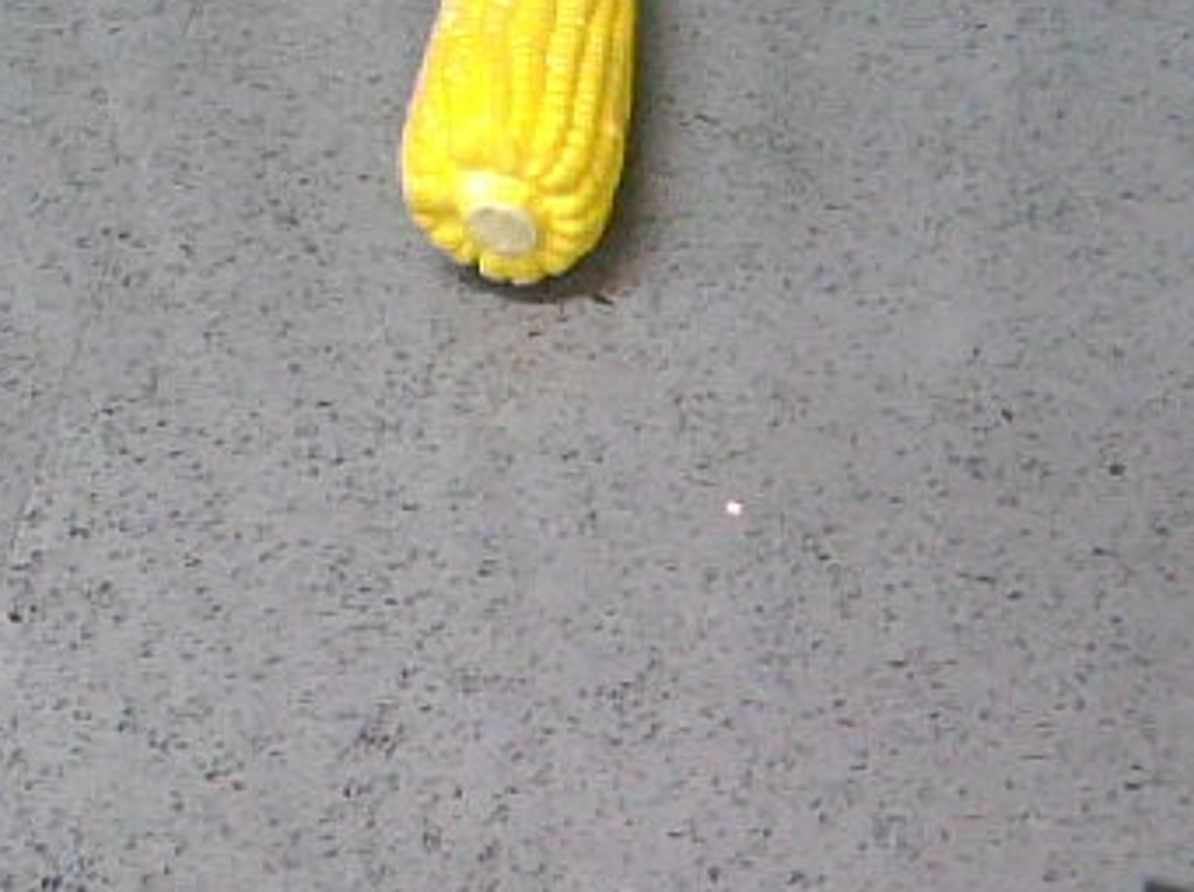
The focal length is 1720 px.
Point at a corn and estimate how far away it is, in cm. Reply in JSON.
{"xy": [509, 159], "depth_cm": 39.0}
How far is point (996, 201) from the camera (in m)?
0.436
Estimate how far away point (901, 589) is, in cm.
35.7
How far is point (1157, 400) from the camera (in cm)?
38.9
